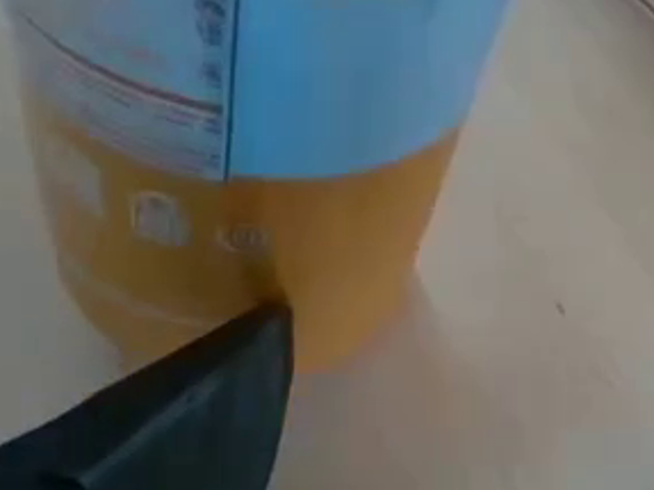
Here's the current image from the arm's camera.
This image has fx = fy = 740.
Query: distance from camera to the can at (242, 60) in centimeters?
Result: 8.1
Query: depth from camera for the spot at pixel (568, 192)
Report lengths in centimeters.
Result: 16.6
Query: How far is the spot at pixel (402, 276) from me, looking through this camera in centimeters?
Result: 13.6
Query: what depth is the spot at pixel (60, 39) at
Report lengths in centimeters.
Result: 8.8
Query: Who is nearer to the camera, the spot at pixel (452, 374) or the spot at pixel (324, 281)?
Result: spot at pixel (324, 281)
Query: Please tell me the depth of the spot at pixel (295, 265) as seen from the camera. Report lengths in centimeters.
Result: 10.9
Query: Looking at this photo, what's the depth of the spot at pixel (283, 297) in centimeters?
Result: 11.4
